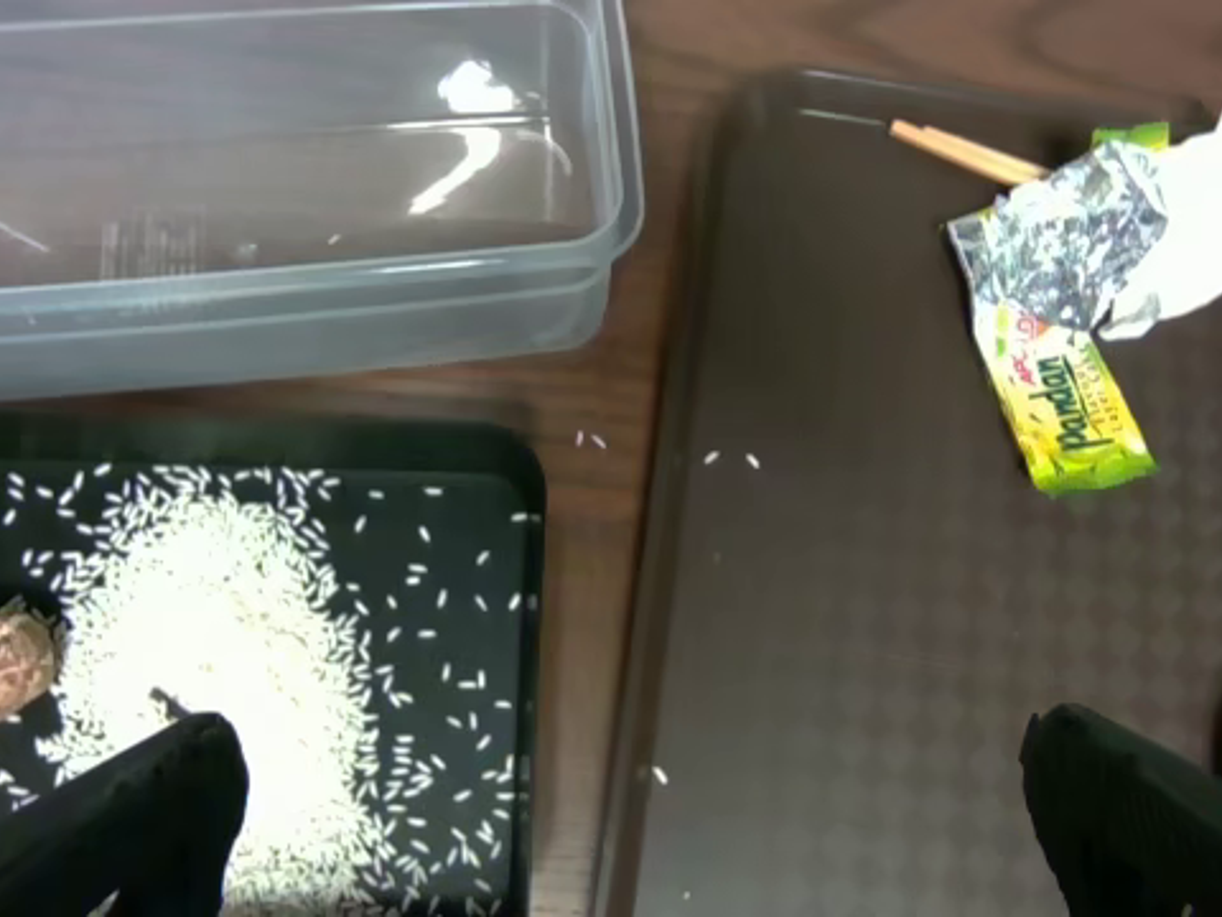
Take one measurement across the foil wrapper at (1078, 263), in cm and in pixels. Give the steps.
True size ≈ 6.1 cm
Edges: (1037, 183), (1105, 314)
Size in pixels = sqrt((1105 - 1037)^2 + (314 - 183)^2) = 148 px
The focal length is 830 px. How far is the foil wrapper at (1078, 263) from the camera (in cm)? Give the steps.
Depth = focal length * true size / size in pixels = 830 * 6.1 / 148 = 34.2 cm
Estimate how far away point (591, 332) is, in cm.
33.8
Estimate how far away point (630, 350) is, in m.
0.347
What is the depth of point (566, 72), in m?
0.331
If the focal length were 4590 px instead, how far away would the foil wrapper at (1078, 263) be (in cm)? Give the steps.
Depth = focal length * true size / size in pixels = 4590 * 6.1 / 148 = 189.2 cm
